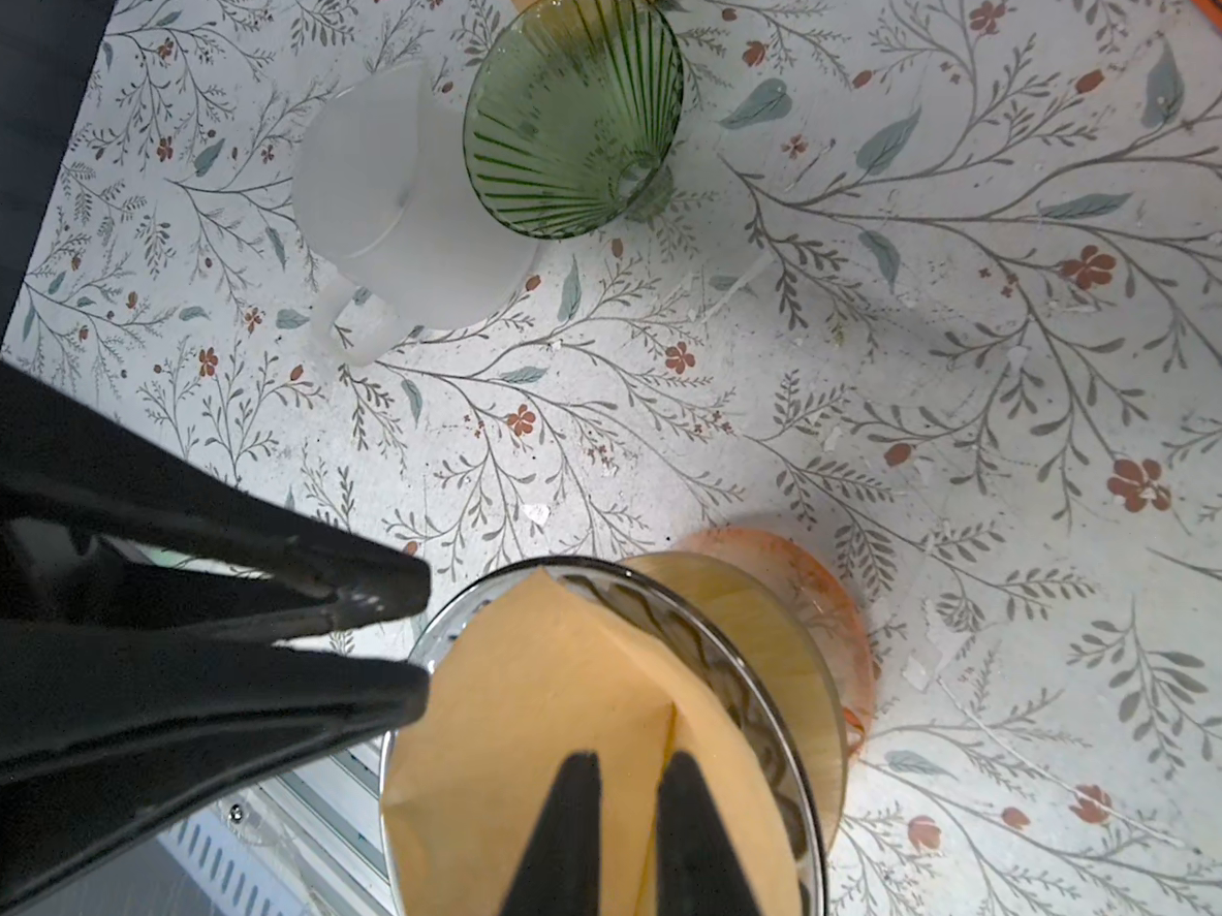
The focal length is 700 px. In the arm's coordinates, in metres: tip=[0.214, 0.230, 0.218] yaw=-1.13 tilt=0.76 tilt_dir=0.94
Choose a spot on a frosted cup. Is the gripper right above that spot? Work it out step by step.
Frosted cup: at (392, 218)
Going straight down, the gripper lands at: (728, 705)
Error right in the image ≈ -0.159 m
Error up in the image ≈ 0.153 m
Image right, in the arm's axes = (cos(yaw), sin(yaw)) = (cos(-1.13), sin(-1.13)) = (0.427, -0.904)
Image up, in the arm's axes = (-sin(yaw), cos(yaw)) = (0.904, 0.427)
Move = error right · image right + error up · image up = -0.159 · (0.427, -0.904) + 0.153 · (0.904, 0.427) = (0.070, 0.209) m
Target = tip + move = (0.214, 0.230) + (0.070, 0.209) = (0.284, 0.439) m
Length of the move = √(0.070² + 0.209²) = 0.220 m
Lined up (within 0.02 m)? 0.220 ≥ 0.02, so no
